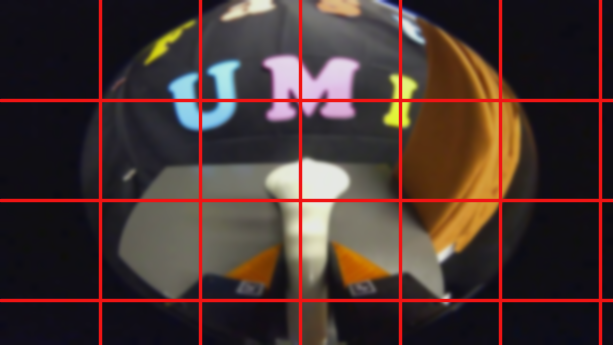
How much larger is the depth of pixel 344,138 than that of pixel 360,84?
Approx. 165 millimeters
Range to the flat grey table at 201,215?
Approx. 183 millimeters
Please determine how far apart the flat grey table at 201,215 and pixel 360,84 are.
Approx. 696 millimeters
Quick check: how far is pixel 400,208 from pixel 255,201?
Approx. 214 millimeters
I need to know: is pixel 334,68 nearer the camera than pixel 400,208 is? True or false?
False
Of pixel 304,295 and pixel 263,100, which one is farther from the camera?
Pixel 263,100
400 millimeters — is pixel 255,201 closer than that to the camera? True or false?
True
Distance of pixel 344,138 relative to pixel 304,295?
Approx. 674 millimeters
